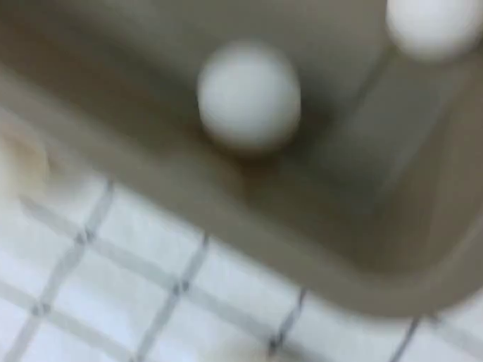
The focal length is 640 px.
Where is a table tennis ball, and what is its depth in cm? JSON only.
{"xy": [250, 96], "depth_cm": 24.5}
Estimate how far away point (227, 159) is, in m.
0.267
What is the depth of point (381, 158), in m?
0.276
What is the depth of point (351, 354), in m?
0.278
